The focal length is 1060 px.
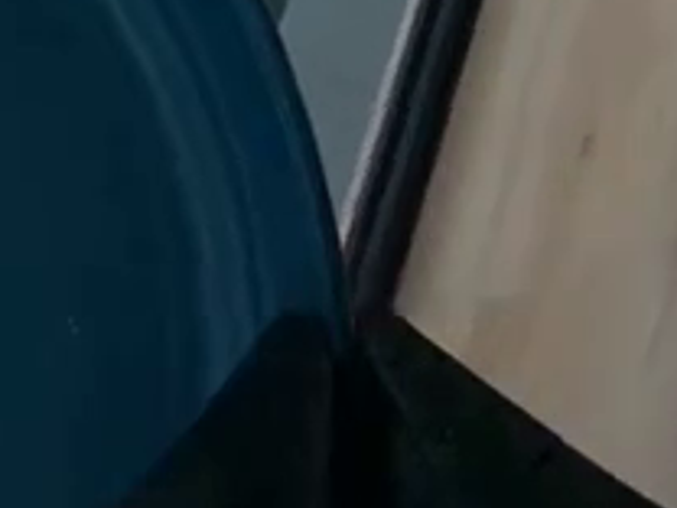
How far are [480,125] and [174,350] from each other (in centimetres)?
32.9

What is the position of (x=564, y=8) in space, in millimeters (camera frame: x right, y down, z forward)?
(93, -102, 440)

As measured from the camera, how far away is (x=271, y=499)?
0.067 meters

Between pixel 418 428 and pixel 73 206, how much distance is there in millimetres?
70

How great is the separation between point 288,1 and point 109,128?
186.5cm

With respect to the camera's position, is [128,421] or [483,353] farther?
[483,353]

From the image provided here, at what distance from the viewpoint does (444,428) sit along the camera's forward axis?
0.260ft

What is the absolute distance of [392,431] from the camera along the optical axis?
84 mm

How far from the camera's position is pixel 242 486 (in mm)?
69

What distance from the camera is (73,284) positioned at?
0.136 metres

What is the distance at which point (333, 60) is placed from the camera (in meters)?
1.803

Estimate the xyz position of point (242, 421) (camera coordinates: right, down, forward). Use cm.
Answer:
(-0.7, 1.2, 7.9)

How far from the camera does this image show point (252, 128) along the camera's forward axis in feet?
0.395

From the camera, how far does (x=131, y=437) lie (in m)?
0.136

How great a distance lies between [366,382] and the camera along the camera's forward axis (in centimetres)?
9.2

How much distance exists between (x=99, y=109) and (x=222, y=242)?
23mm

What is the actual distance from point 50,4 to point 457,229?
0.317m

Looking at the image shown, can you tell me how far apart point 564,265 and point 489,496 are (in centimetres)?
33.7

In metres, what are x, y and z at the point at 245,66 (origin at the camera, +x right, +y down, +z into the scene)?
(-0.011, -0.021, 0.118)
